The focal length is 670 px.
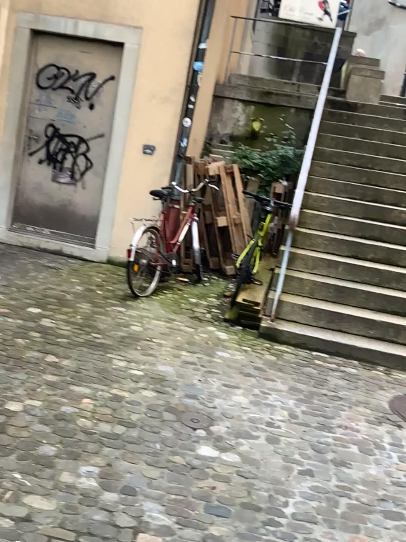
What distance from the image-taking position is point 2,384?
3.53m

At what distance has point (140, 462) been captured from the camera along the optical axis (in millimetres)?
3003

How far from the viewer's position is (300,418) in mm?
3807

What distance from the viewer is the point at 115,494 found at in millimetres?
2714

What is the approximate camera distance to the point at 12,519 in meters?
2.44

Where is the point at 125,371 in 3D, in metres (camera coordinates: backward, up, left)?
(-4.01, -0.61, 0.47)

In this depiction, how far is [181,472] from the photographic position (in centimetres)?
299

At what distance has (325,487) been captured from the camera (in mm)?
3072

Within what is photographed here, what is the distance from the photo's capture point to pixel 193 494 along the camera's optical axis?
2.82 metres

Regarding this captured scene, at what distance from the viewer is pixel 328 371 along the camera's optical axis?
15.5 feet
